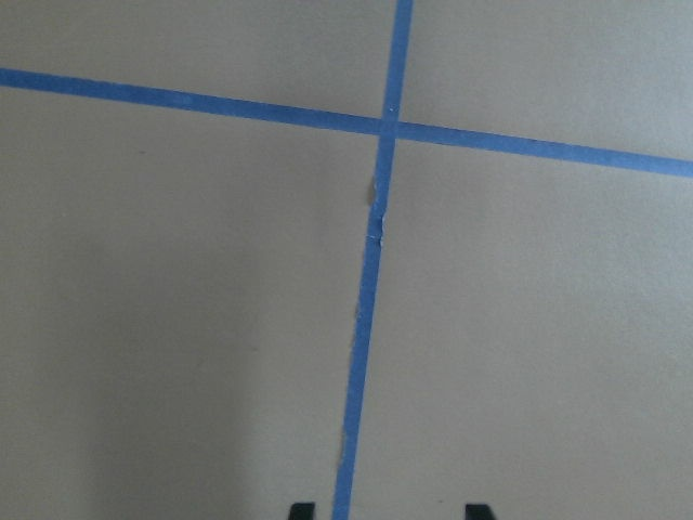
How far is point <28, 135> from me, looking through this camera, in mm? About 285 mm
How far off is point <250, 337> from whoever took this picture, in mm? About 297 mm
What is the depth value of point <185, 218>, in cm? About 29.3 cm
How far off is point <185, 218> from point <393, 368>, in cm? About 15.3 cm
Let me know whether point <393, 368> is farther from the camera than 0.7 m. Nope
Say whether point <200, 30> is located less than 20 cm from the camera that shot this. Nope
